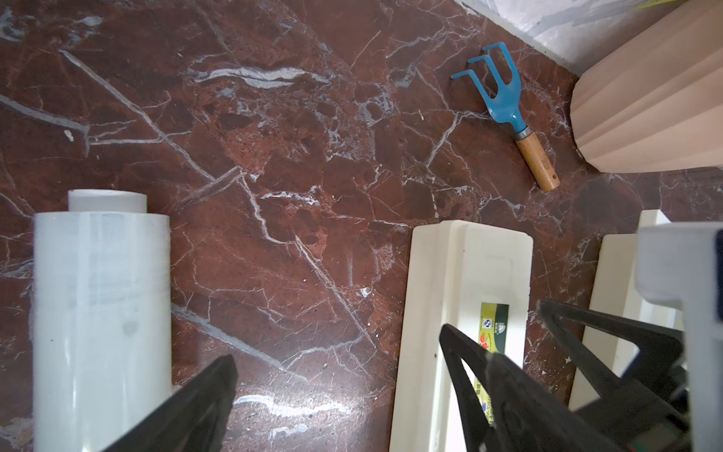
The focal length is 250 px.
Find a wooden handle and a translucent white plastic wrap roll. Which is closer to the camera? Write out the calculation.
Wooden handle: at (531, 148), depth ≈ 32.7 cm
Translucent white plastic wrap roll: at (101, 305), depth ≈ 15.5 cm
Comparison: 15.5 < 32.7
Closer: translucent white plastic wrap roll
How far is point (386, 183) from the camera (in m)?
0.284
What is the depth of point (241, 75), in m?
0.240
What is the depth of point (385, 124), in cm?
28.5
